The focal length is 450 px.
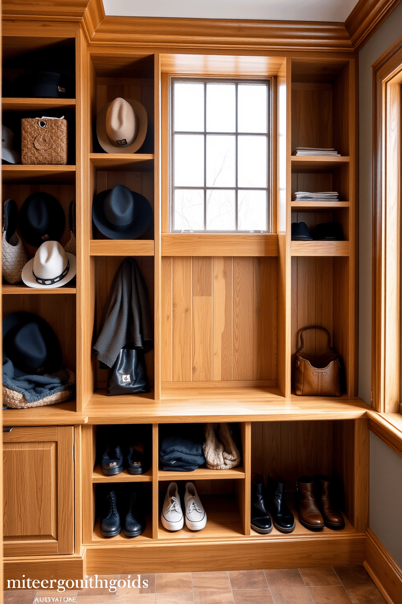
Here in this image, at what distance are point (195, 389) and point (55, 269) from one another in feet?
3.31

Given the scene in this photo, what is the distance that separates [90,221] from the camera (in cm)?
235

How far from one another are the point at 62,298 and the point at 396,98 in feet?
6.40

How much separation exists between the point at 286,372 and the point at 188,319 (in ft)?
2.03

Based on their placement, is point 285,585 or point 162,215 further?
point 162,215

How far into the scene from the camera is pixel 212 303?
2590 mm

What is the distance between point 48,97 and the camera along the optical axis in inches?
85.7

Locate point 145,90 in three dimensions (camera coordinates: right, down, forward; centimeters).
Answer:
(-31, -119, 255)

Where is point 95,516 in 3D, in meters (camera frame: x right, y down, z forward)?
(-0.54, 1.09, 2.31)

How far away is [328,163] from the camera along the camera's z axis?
2422mm

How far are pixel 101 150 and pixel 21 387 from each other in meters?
1.33

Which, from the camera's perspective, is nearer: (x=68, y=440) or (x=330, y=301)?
(x=68, y=440)

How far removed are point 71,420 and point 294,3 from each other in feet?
7.21

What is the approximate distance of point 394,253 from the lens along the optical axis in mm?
2117

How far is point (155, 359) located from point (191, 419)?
0.40m

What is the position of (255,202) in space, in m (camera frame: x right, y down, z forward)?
(0.32, -0.58, 2.63)

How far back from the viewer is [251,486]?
2.37m

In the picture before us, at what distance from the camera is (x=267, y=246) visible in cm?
253

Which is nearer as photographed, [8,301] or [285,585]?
[285,585]

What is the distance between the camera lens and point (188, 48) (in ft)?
7.49

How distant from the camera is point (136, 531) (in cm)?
217
